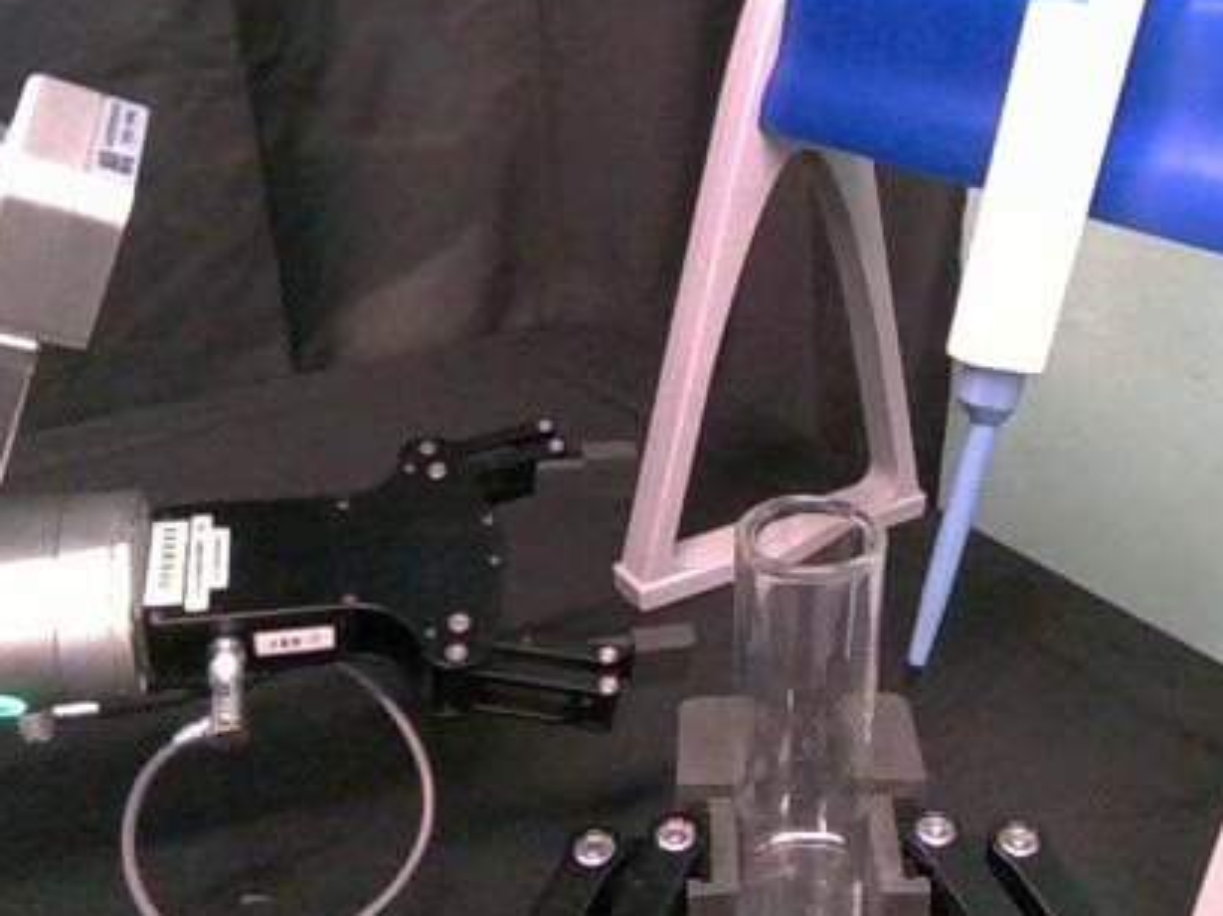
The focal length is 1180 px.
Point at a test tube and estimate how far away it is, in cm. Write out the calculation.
Pixel: (783, 640)
Opposite edges: (750, 733), (869, 735)
Size in the image = sqrt((869 - 750)**2 + (735 - 733)**2) = 119 px
True size ~ 1.4 cm
Depth = focal length * true size / size in the image = 1180 * 1.4 / 119 = 13.9 cm
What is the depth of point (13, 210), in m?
0.224
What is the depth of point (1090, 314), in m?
0.869
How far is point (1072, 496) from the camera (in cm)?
92.4
